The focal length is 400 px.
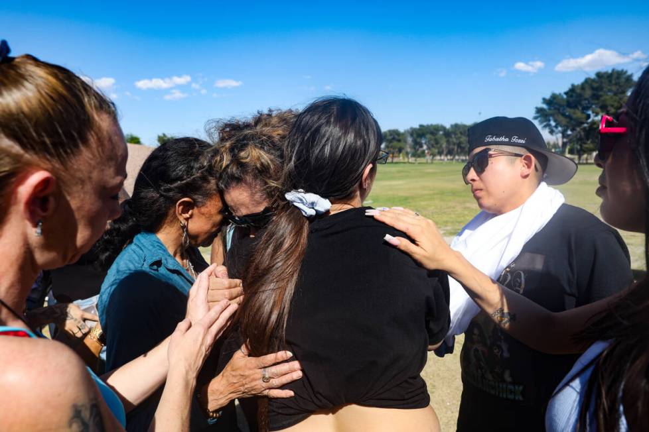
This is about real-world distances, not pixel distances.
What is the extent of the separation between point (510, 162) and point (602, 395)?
193cm

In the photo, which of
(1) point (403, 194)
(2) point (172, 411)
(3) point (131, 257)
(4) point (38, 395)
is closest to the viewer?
(4) point (38, 395)

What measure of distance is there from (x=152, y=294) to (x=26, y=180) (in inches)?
48.0

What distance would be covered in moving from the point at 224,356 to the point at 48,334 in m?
4.86

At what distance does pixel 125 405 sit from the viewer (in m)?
1.78

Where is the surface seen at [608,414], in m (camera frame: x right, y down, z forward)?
(0.72, 0.51, 1.03)

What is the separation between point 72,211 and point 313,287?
91cm

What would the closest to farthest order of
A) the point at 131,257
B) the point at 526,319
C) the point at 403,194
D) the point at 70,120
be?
the point at 70,120 < the point at 526,319 < the point at 131,257 < the point at 403,194

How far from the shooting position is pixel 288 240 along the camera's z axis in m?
1.75

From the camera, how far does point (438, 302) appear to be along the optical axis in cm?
176

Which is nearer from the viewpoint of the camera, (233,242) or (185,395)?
(185,395)

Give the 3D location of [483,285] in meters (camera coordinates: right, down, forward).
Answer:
(0.78, 0.34, 1.97)

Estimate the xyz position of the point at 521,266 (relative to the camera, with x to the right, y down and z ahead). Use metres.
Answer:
(1.18, 0.30, 2.42)

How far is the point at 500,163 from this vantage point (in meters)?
2.71

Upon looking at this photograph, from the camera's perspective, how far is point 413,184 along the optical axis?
32.2 metres

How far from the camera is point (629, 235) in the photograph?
11.6 metres

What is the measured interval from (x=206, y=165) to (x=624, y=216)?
7.05ft

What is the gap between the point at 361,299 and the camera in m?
1.61

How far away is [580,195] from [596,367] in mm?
21642

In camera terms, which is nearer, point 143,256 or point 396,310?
point 396,310

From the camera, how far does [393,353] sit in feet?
5.33

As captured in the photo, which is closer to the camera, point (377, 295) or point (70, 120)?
point (70, 120)

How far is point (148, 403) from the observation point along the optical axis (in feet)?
6.58
